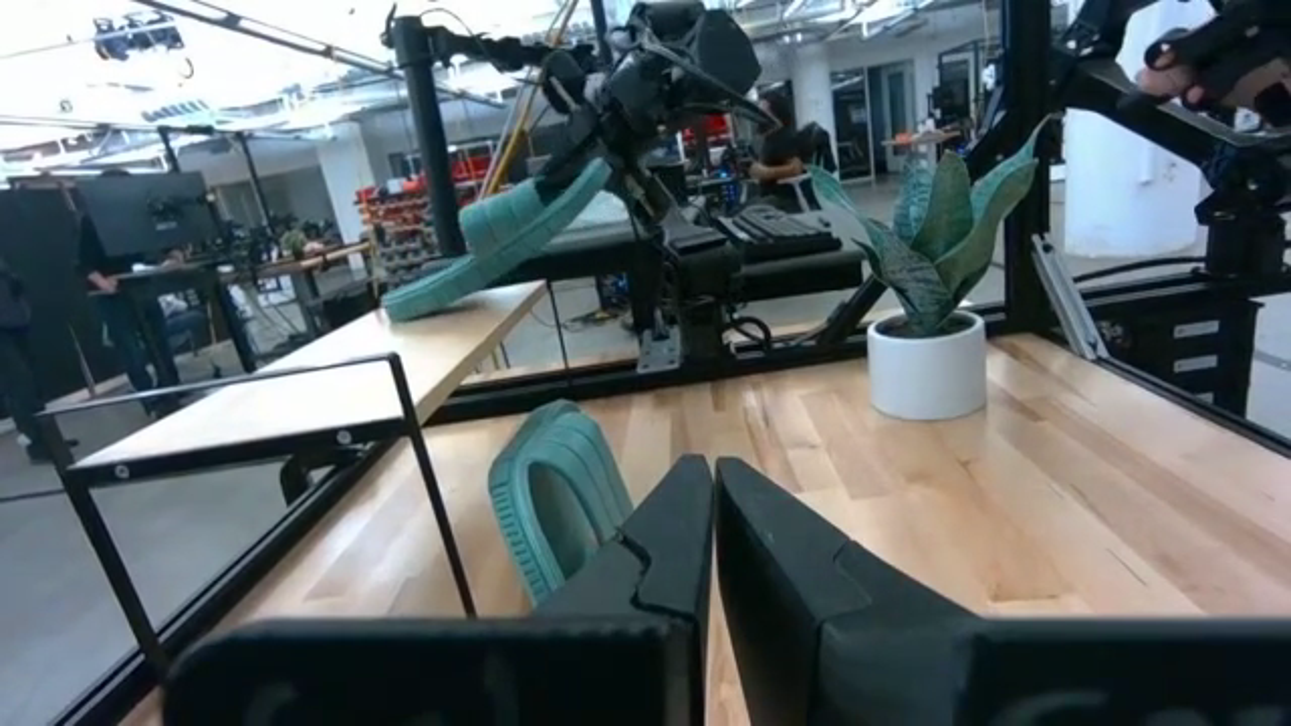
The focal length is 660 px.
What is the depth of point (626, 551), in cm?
7.1
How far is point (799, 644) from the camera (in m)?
0.062
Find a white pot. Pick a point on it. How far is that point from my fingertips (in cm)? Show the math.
Where the fingertips would meet: at (712, 484), depth ≈ 11.0 cm
White pot: at (924, 370), depth ≈ 52.7 cm
Ahead = object depth − fingertip depth = 52.7 − 11.0 = 41.7 cm
Right of the fingertips ≈ 21.1 cm
Down from the fingertips ≈ -1.9 cm
Total distance = √(ahead² + right² + down²) = √(41.7² + 21.1² + (-1.9)²) = 46.8 cm
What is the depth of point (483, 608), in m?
0.396
